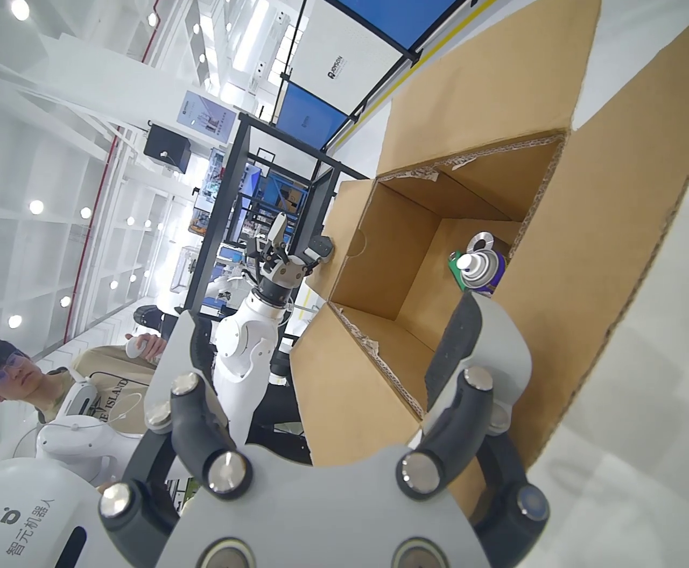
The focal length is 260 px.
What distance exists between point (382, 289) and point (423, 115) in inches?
11.23

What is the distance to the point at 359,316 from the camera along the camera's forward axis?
43.3 cm

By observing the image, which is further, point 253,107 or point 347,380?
point 253,107

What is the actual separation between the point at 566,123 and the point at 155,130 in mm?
4108

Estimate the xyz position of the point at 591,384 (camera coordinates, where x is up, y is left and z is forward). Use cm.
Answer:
(-8.7, -24.6, 22.7)

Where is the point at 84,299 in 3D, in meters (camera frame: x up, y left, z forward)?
(-0.152, 4.601, 4.755)

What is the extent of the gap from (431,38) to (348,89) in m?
1.121

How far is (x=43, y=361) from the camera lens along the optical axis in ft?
13.854

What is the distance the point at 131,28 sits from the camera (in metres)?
3.136

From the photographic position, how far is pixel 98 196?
14.519ft

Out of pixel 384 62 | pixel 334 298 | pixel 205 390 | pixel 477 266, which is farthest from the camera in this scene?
pixel 384 62

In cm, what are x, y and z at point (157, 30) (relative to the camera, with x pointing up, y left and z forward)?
(385.9, 252.5, 341.4)

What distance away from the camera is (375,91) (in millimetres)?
2920

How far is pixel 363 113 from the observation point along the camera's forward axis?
10.813 ft

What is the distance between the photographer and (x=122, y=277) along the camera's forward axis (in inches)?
202.08

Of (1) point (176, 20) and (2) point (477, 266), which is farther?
(1) point (176, 20)

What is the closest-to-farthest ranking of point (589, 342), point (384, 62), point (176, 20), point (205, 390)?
point (205, 390), point (589, 342), point (384, 62), point (176, 20)

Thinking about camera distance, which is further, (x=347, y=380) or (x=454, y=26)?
(x=454, y=26)

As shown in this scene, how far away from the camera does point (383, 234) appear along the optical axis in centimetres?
45.7

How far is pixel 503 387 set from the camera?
0.080 meters

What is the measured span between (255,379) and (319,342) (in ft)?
0.550

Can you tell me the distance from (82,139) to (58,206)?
1.118 meters

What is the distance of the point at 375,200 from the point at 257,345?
33.2cm
